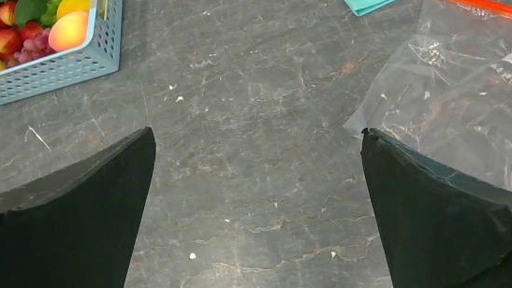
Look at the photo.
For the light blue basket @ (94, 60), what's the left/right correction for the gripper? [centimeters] Just about 23.2 cm to the left.
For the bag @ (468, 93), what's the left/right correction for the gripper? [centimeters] Just about 23.6 cm to the right.
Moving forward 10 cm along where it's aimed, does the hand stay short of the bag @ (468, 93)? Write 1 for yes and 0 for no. 1
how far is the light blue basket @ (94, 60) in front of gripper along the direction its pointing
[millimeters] 277 mm along the approach axis.
